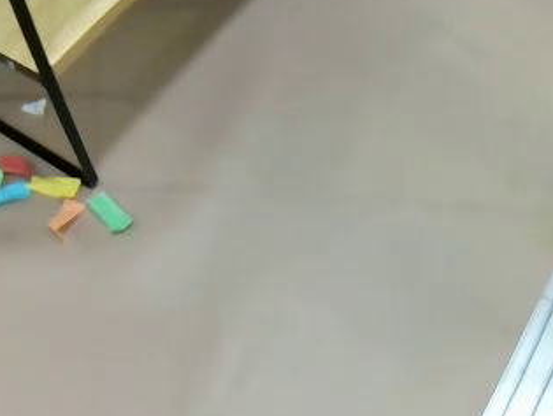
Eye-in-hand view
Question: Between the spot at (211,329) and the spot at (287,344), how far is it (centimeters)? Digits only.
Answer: 6.3

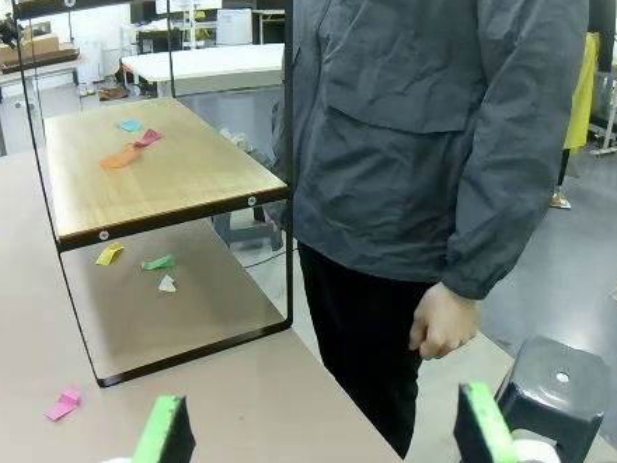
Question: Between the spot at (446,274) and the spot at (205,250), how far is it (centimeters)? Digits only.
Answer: 31.7

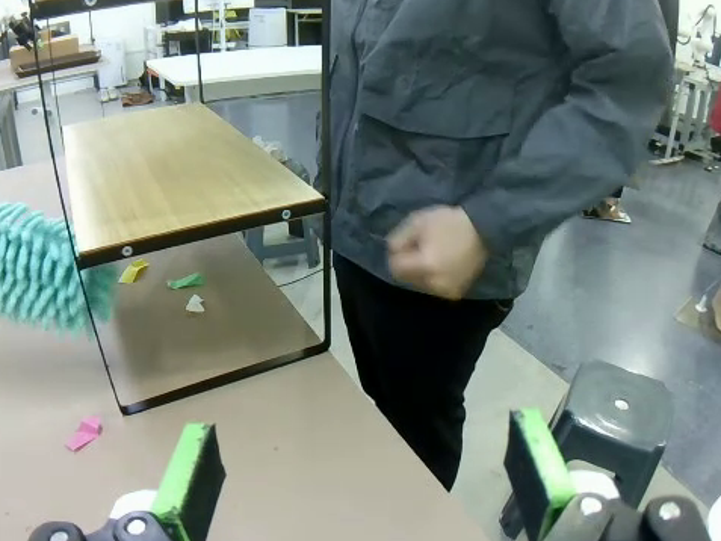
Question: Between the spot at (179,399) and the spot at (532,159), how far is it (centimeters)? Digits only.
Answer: 38.6

